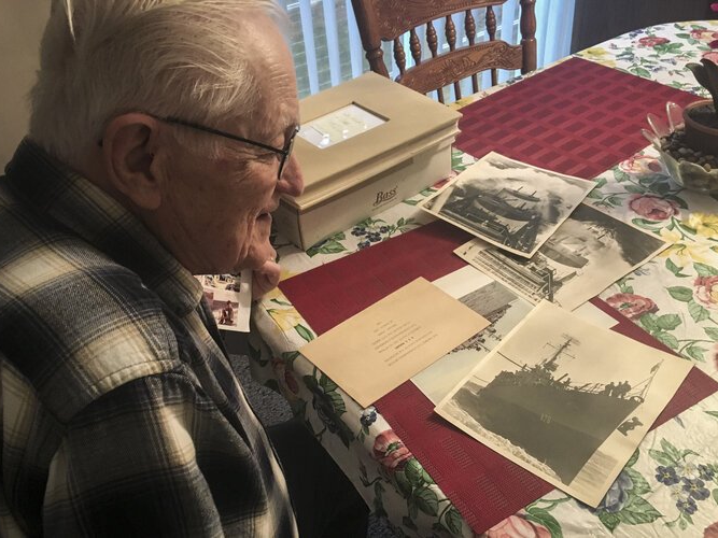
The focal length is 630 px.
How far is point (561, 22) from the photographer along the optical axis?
270cm

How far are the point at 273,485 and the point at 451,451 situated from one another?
0.22 meters

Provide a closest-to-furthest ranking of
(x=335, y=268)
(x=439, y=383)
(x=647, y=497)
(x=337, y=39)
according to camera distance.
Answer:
(x=647, y=497) → (x=439, y=383) → (x=335, y=268) → (x=337, y=39)

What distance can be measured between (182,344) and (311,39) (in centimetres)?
168

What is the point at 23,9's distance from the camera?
1.22 meters

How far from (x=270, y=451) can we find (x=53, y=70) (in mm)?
494

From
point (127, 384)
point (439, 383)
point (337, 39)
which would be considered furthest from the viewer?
point (337, 39)

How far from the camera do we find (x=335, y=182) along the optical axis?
985 millimetres

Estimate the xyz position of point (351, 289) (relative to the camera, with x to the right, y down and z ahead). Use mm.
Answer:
(-11, 31, 932)

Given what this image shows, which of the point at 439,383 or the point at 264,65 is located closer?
the point at 264,65

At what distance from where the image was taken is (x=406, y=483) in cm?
68

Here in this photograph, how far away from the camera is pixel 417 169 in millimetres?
1094

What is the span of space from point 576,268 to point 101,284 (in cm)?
66

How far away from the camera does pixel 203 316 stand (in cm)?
77

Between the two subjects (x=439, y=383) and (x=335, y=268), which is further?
(x=335, y=268)

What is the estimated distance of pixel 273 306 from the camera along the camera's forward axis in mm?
916

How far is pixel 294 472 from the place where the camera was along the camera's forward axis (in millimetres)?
1052

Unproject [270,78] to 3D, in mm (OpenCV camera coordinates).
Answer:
(-88, -191, 628)

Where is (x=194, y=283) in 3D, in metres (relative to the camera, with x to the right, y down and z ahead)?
(-0.18, 0.02, 0.69)

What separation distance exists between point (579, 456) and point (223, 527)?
388 mm

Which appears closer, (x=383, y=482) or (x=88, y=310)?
(x=88, y=310)

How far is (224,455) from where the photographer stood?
63 cm

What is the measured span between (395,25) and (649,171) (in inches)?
27.0
